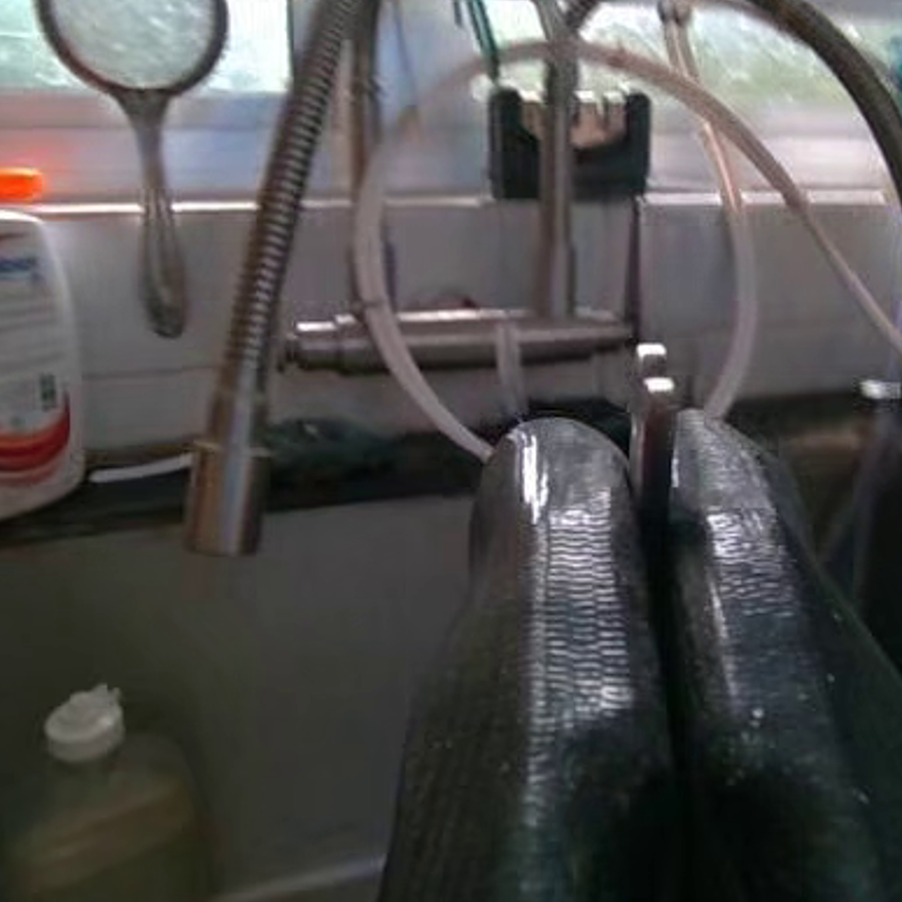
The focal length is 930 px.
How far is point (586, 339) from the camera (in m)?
0.488
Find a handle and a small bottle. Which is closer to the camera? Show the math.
Handle: pixel (164, 266), depth ≈ 45.5 cm
Small bottle: pixel (106, 861), depth ≈ 38.3 cm
Depths: 38.3 < 45.5
Closer: small bottle
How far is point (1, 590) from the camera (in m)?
0.400
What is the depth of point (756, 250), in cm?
56.2
